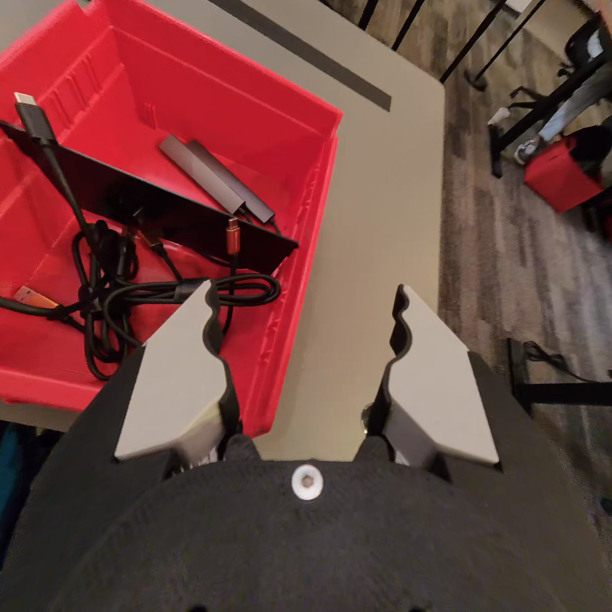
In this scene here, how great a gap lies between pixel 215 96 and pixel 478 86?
301.0cm

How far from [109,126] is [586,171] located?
9.313 feet

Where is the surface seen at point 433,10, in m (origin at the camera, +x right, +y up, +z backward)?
(1.207, 2.792, -2.422)

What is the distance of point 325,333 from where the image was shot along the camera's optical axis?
0.930 feet

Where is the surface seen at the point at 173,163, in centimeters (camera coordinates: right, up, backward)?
(-14.4, 15.5, -28.0)

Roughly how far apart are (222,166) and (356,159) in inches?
8.20

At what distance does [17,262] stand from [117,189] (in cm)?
9.2

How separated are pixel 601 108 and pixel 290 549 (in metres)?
5.394

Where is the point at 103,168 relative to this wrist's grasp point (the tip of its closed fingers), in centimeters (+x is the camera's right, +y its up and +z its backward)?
(-13.6, 7.7, -2.0)

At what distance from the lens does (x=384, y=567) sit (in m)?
0.040

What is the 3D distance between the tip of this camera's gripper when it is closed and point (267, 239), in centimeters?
7.3

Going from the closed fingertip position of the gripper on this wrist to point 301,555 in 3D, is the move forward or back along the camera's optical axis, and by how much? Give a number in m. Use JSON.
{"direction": "back", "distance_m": 0.111}

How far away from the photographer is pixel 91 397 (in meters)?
0.159

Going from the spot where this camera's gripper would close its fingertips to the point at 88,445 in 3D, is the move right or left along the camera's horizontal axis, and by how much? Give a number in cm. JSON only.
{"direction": "left", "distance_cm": 5.0}

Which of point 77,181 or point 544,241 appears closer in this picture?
point 77,181

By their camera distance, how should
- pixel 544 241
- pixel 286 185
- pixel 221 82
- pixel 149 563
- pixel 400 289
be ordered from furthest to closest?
pixel 544 241
pixel 286 185
pixel 221 82
pixel 400 289
pixel 149 563

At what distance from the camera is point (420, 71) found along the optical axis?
0.537m

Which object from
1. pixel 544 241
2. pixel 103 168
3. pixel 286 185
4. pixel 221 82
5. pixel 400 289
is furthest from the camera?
pixel 544 241

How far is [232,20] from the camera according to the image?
38.7cm

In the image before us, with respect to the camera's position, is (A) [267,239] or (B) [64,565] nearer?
(B) [64,565]

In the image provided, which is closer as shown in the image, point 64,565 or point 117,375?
point 64,565

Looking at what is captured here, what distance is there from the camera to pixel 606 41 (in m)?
1.401

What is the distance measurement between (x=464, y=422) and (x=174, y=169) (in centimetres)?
33.2

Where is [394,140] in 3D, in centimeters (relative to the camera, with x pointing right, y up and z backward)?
(14.9, 27.8, -43.2)

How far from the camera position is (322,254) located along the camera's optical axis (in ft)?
1.028

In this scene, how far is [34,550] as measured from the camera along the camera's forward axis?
0.044m

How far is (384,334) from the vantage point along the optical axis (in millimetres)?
308
